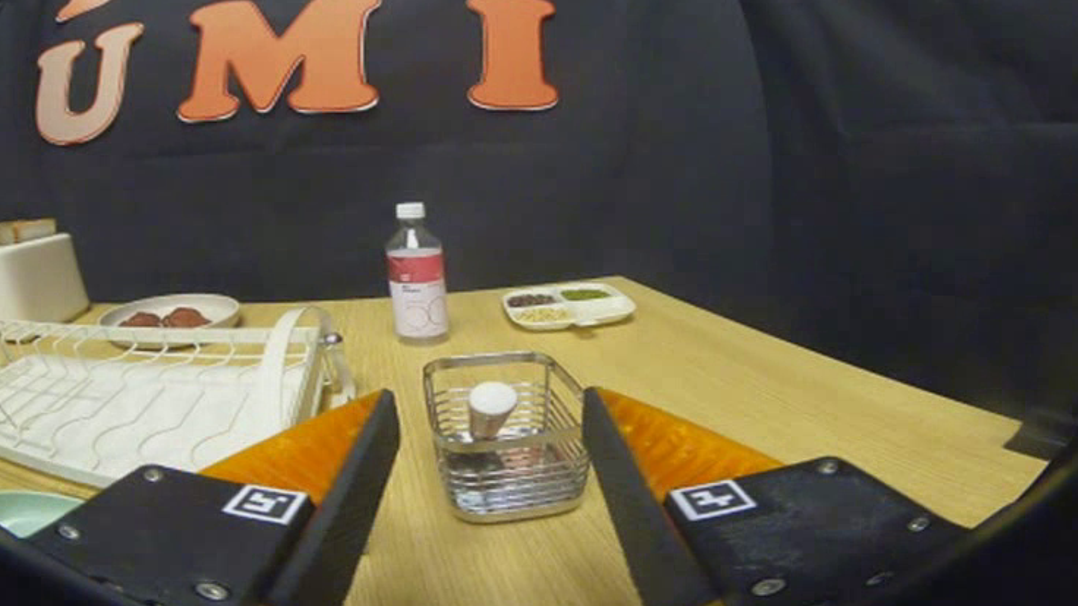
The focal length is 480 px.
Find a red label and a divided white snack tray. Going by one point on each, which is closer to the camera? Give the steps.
Red label: at (421, 267), depth ≈ 49.3 cm
Divided white snack tray: at (563, 313), depth ≈ 55.8 cm
Depths: 49.3 < 55.8
Answer: red label
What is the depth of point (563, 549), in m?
0.186
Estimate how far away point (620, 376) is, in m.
0.397
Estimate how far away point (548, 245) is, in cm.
80.9
